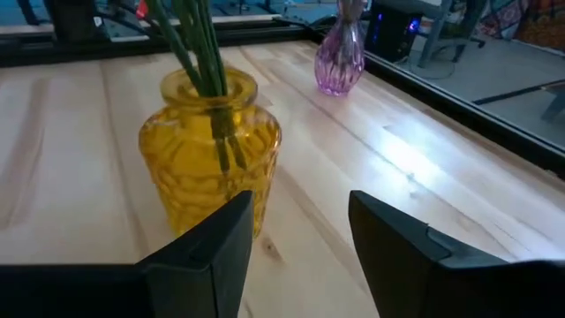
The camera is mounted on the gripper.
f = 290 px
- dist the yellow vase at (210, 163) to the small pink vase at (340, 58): 250 mm
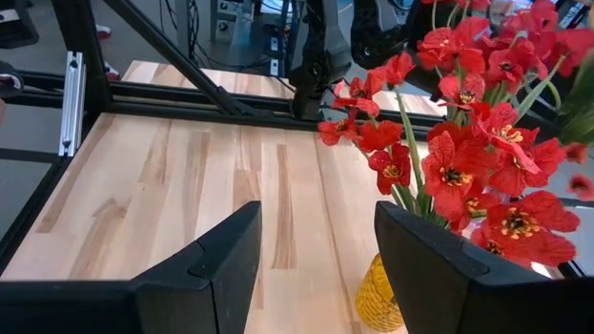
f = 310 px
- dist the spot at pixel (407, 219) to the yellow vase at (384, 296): 268 mm
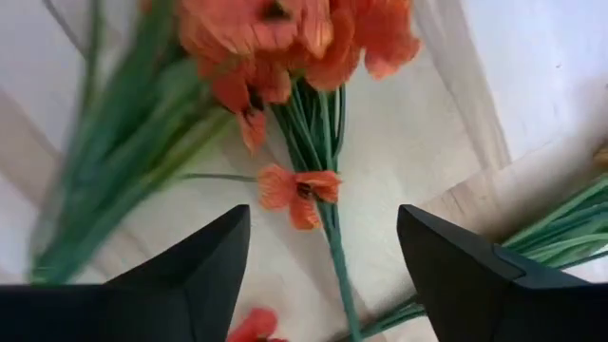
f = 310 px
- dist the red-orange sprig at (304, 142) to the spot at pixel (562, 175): 141 mm
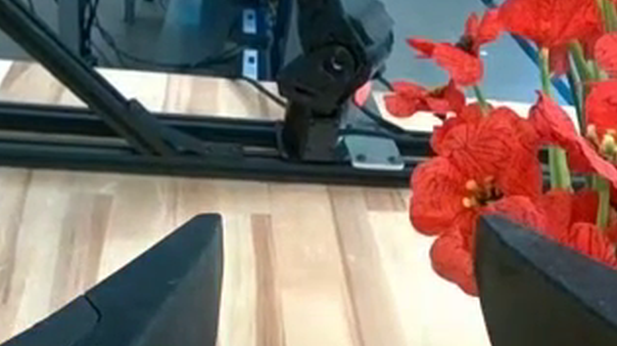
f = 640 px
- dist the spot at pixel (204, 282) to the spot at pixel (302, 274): 404 mm
